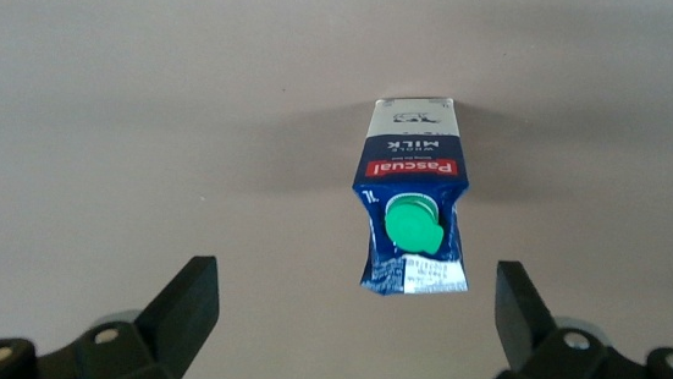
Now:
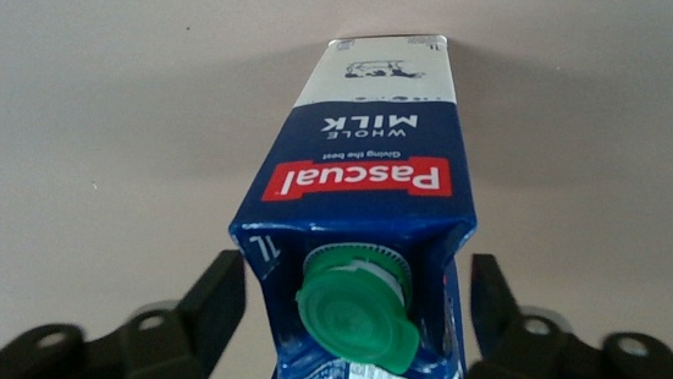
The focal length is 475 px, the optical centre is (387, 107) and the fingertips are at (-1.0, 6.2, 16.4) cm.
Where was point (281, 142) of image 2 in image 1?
[366, 152]
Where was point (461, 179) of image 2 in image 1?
[461, 168]
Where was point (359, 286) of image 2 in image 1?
[415, 211]
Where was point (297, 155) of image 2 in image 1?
[377, 158]
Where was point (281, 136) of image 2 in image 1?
[365, 149]
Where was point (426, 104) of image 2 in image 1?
[443, 136]
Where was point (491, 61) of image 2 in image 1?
[482, 116]
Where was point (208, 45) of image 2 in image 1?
[296, 101]
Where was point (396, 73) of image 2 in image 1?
[424, 120]
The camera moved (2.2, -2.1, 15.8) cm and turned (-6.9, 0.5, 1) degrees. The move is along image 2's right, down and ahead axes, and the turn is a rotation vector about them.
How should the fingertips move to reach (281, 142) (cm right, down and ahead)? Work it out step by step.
Match in image 1: (366, 152)
Lens distortion: small
Without the rotation = (366, 152) rotated by (6.9, -0.5, -1) degrees = (362, 95)
Disparity in x = 362 - 281 = 81 px
Pixels from centre = 362 - 387 = -25 px
Depth = (focal length * move right - pixels from centre * move ahead) / disparity = (475 * 2.2 - (-25) * 15.8) / 81 = (1045 - (-395)) / 81 = 1440 / 81 = 17.8 cm
Right of the camera = (x - centre x) * depth / focal length = (281 - 387) * 17.8 / 475 = -4.0 cm
Down from the camera = (y - centre y) * depth / focal length = (142 - 107) * 17.8 / 475 = 1.3 cm
Offset = (right, down, depth) - fingertips = (-4.0, 1.3, 17.8) - (-1.0, 6.2, 16.4) = (-3.0, -4.9, 1.4) cm
If I closed now, would that point be between the fingertips? no
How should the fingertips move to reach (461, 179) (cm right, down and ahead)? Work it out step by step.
Match in image 1: (461, 168)
Lens distortion: small
Without the rotation = (461, 168) rotated by (6.9, -0.5, -1) degrees = (457, 109)
Disparity in y = 109 - 179 = -70 px
Pixels from centre = 109 - 107 = 2 px
Depth = (focal length * move down - pixels from centre * move ahead) / disparity = (475 * (-2.1) - 2 * 15.8) / (-70) = (-997.5 - 31.6) / (-70) = -1029.1 / (-70) = 14.7 cm
Right of the camera = (x - centre x) * depth / focal length = (461 - 387) * 14.7 / 475 = 2.3 cm
Down from the camera = (y - centre y) * depth / focal length = (179 - 107) * 14.7 / 475 = 2.2 cm
Offset = (right, down, depth) - fingertips = (2.3, 2.2, 14.7) - (-1.0, 6.2, 16.4) = (3.3, -4.0, -1.7) cm
If I closed now, would that point be between the fingertips? no
